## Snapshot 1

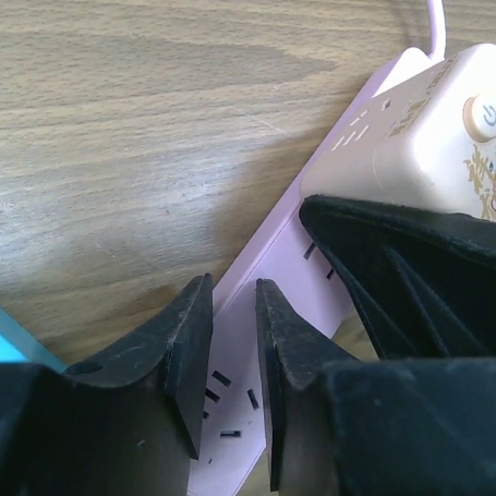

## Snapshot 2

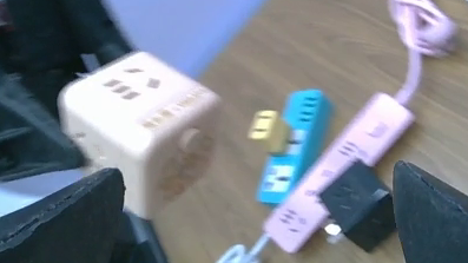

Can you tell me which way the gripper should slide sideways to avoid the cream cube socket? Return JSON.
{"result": "right"}

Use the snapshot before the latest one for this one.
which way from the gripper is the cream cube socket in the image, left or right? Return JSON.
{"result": "right"}

